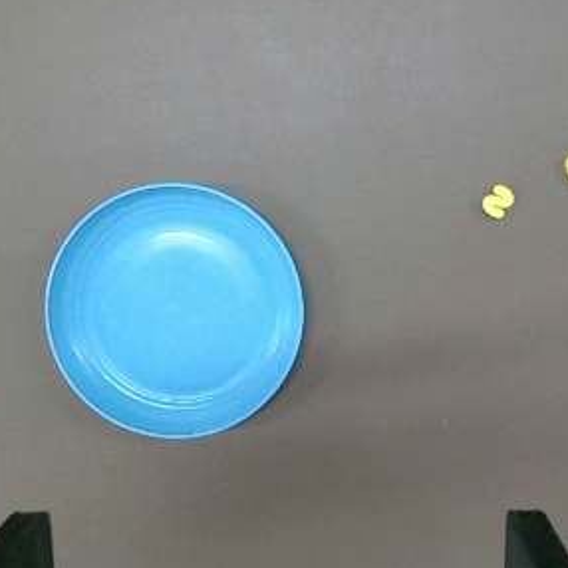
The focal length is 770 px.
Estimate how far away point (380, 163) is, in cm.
60.7
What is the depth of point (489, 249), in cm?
61.2
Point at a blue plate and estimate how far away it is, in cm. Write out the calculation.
Position in the image: (175, 312)
Endpoints: (46, 310), (302, 310)
Size in the image = 302 - 46 = 256 px
Actual size ~ 19.7 cm
Depth = focal length * actual size / size in the image = 770 * 19.7 / 256 = 59.3 cm
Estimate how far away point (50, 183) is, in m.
0.61
